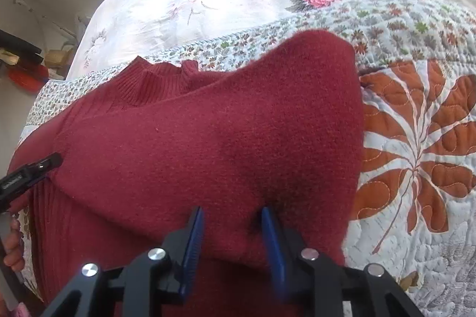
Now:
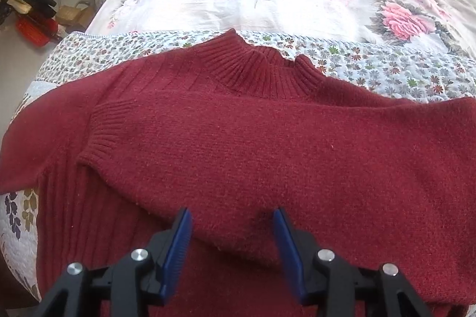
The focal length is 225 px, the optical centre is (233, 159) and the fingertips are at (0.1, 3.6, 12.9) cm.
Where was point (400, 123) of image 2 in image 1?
[225, 90]
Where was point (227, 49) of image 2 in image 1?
[133, 73]
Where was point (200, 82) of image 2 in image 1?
[114, 105]
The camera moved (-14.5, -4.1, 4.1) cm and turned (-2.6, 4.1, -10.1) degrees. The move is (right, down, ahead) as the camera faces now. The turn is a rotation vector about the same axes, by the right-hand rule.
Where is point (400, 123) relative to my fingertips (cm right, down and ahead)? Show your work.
Same point in image 1: (225, 90)
Lens distortion: too large to triangulate
Estimated depth ≈ 14.2 cm
Right of the camera ≈ 13.4 cm
Down from the camera ≈ -2.8 cm
Offset = (right, down, depth) - fingertips = (13.4, -2.8, 14.2) - (0.1, 3.6, 12.9) = (13.3, -6.4, 1.3) cm
Is that point where the fingertips would close? no
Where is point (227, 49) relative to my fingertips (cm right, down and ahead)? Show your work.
Same point in image 1: (133, 73)
Lens distortion: too large to triangulate
Estimated depth ≈ 25.4 cm
Right of the camera ≈ -0.7 cm
Down from the camera ≈ -13.6 cm
Offset = (right, down, depth) - fingertips = (-0.7, -13.6, 25.4) - (0.1, 3.6, 12.9) = (-0.8, -17.2, 12.5) cm
Is that point where the fingertips would close? no
